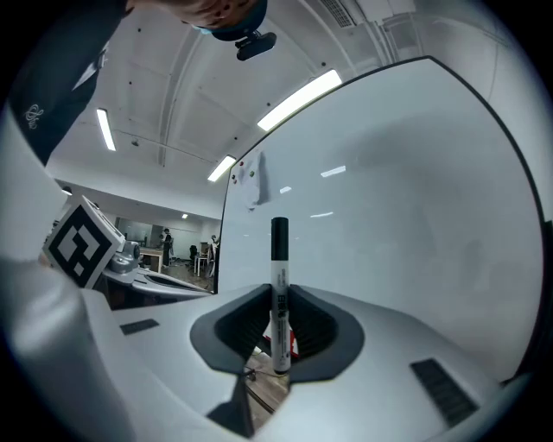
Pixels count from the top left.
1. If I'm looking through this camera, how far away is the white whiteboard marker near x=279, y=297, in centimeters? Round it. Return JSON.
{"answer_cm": 11}
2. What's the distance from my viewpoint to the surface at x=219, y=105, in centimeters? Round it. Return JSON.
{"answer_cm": 169}
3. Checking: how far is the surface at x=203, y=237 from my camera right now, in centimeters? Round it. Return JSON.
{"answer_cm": 503}
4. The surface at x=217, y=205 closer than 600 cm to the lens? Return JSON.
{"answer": true}
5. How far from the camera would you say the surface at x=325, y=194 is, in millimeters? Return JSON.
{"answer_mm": 321}
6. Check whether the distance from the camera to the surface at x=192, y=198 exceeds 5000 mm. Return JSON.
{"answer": false}
